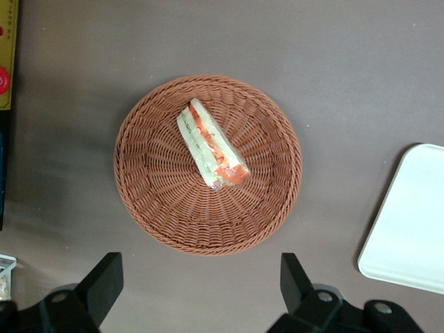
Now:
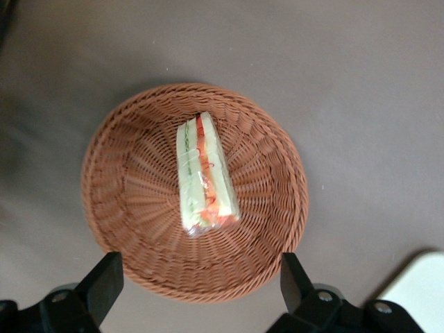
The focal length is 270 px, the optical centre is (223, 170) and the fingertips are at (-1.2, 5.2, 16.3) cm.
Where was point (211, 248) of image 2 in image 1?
[237, 206]
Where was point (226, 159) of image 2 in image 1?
[223, 130]
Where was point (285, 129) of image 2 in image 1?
[260, 89]
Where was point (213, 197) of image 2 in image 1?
[222, 156]
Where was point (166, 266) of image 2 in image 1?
[207, 233]
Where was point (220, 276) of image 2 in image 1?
[251, 225]
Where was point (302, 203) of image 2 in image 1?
[293, 141]
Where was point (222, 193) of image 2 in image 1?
[227, 151]
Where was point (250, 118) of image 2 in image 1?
[229, 90]
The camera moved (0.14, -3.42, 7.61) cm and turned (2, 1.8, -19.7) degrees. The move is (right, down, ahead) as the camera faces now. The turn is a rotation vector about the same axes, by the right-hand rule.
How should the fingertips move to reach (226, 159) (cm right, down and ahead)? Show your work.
Same point in image 1: (223, 130)
Lens distortion: small
With the camera's turn undone = (223, 130) rotated by (-2, -1.8, 19.7) degrees = (227, 140)
Disparity in y = 140 - 159 = -19 px
Pixels from centre = 140 - 170 = -30 px
Depth = (focal length * move down - pixels from centre * move ahead) / disparity = (270 * (-3.42) - (-30) * 7.61) / (-19) = (-923.4 - (-228.3)) / (-19) = -695.1 / (-19) = 36.6 cm
Right of the camera = (x - centre x) * depth / focal length = (226 - 223) * 36.6 / 270 = 0.4 cm
Down from the camera = (y - centre y) * depth / focal length = (159 - 170) * 36.6 / 270 = -1.5 cm
Offset = (right, down, depth) - fingertips = (0.4, -1.5, 36.6) - (-1.2, 5.2, 16.3) = (1.6, -6.7, 20.3) cm
If I closed now, would that point be between the fingertips? no
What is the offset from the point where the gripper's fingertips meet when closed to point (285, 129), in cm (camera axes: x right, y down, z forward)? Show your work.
Same point in image 1: (260, 89)
Lens distortion: small
With the camera's turn undone = (260, 89) rotated by (-2, -1.8, 19.7) degrees = (274, 115)
Disparity in y = 115 - 129 = -14 px
Pixels from centre = 115 - 170 = -55 px
Depth = (focal length * move down - pixels from centre * move ahead) / disparity = (270 * (-3.42) - (-55) * 7.61) / (-14) = (-923.4 - (-418.55)) / (-14) = -504.85 / (-14) = 36.1 cm
Right of the camera = (x - centre x) * depth / focal length = (285 - 223) * 36.1 / 270 = 8.3 cm
Down from the camera = (y - centre y) * depth / focal length = (129 - 170) * 36.1 / 270 = -5.5 cm
Offset = (right, down, depth) - fingertips = (8.3, -5.5, 36.1) - (-1.2, 5.2, 16.3) = (9.5, -10.7, 19.8) cm
If I closed now, would that point be between the fingertips? no
